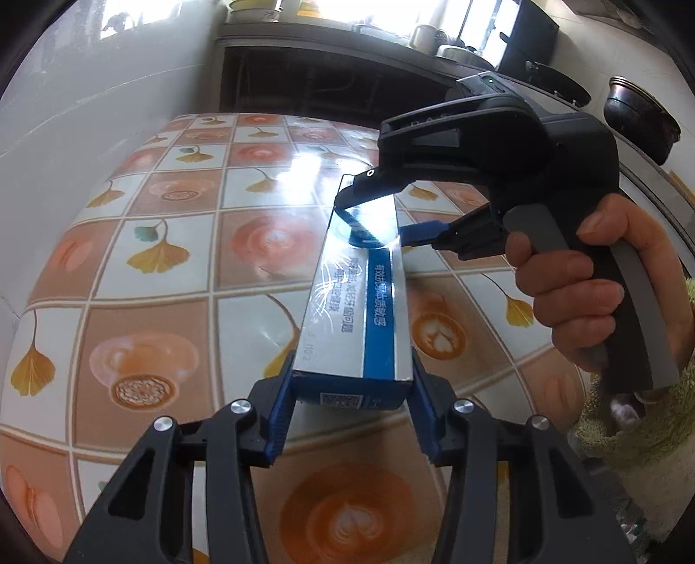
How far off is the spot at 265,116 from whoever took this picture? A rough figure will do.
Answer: Approximately 45 cm
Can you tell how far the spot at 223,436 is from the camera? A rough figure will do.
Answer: Approximately 6 cm
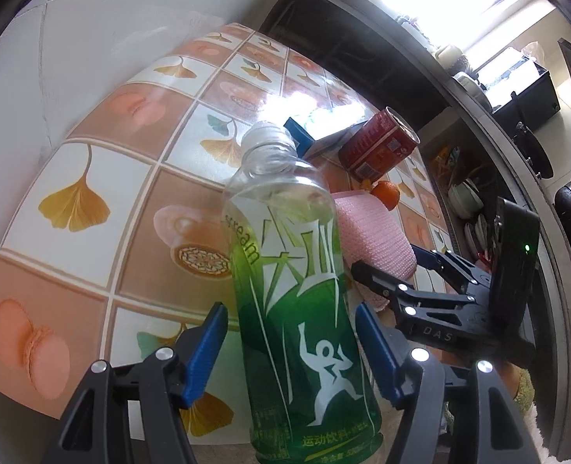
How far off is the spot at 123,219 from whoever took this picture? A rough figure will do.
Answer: Approximately 12 cm
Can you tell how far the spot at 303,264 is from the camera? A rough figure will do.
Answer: Approximately 10 cm
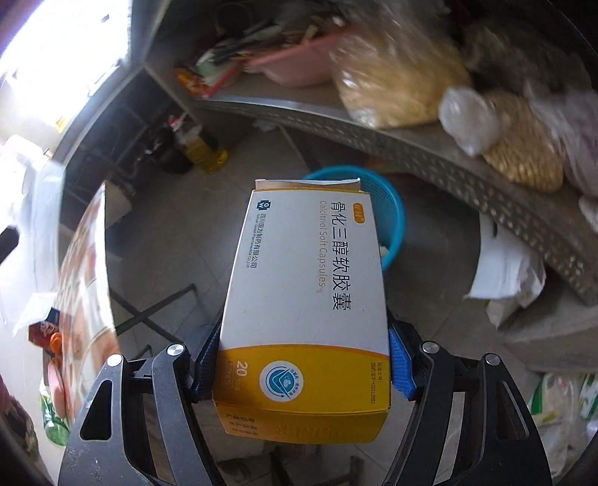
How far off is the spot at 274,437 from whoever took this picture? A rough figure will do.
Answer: Approximately 7 cm
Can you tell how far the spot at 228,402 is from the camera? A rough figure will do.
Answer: Approximately 7 cm
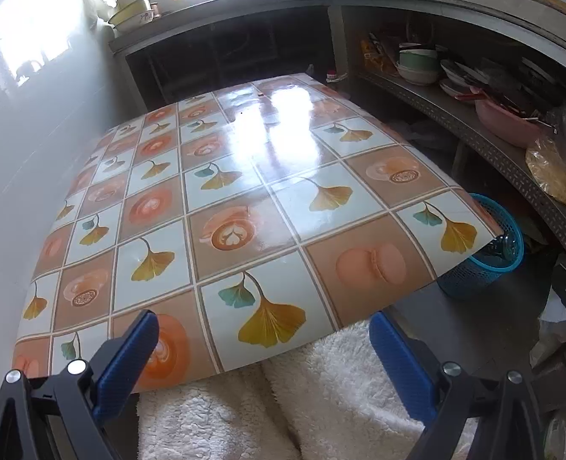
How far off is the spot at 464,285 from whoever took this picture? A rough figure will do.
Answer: Approximately 55 cm
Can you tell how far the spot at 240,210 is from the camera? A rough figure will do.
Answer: Approximately 27 cm
